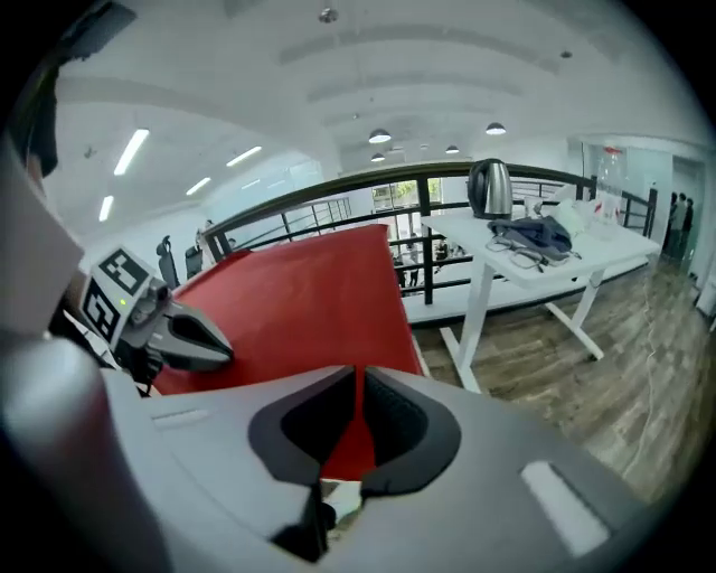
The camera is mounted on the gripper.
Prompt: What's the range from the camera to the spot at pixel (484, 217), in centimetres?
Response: 50.9 cm

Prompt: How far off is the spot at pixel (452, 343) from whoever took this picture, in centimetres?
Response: 93.8 cm

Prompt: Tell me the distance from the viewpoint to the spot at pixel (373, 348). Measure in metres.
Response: 0.162 m

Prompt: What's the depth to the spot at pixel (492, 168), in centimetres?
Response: 42.1 cm

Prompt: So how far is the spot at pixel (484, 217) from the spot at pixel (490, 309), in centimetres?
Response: 83.8 cm

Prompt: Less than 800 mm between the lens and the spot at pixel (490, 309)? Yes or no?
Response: no

